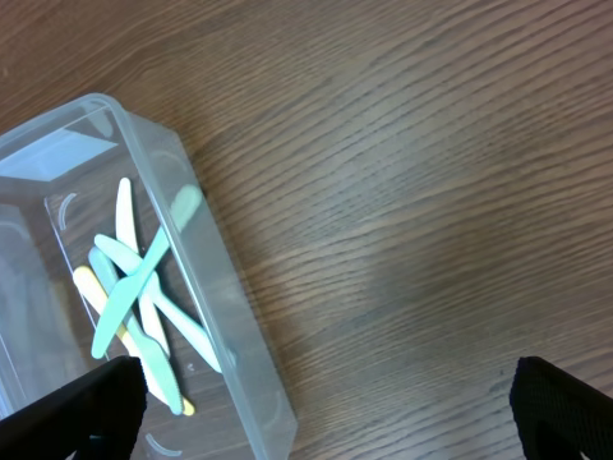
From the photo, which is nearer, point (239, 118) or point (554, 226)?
point (554, 226)

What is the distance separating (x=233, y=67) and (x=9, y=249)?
0.891 ft

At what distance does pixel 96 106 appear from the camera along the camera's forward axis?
11.24 inches

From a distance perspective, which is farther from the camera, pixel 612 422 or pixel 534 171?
pixel 534 171

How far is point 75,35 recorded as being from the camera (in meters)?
0.394

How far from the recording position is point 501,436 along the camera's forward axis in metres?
0.333

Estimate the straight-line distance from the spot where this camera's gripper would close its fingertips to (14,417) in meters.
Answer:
0.057

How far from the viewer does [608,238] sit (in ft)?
0.994

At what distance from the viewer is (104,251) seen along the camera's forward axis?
1.277 feet

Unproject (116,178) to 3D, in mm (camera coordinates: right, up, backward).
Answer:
(-176, 48, -392)

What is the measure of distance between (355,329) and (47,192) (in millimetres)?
319

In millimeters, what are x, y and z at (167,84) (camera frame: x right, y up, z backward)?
(-124, 131, -376)

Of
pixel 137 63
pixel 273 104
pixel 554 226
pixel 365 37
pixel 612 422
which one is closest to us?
pixel 612 422

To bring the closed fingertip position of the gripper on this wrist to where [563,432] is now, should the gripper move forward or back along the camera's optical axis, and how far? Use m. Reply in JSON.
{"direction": "back", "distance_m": 0.020}

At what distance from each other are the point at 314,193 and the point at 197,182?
10.6cm

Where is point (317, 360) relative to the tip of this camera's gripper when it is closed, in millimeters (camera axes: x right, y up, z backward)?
(6, -81, -270)

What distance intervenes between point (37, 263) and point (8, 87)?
17.7 centimetres

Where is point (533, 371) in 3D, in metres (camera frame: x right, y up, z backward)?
(0.047, -0.029, -0.084)

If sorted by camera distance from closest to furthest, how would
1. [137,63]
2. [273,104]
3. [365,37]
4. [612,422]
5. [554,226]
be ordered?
[612,422]
[554,226]
[365,37]
[273,104]
[137,63]

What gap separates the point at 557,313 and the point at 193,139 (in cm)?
33.7

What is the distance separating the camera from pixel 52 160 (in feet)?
1.145

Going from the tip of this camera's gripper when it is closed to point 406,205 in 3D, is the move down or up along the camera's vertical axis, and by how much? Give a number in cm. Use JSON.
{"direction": "up", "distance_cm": 5.5}

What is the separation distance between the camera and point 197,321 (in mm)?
383

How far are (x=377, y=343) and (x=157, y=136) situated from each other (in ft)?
0.808

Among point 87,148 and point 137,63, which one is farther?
point 137,63

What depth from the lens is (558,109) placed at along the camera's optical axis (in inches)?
11.96

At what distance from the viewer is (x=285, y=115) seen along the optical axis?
0.354m
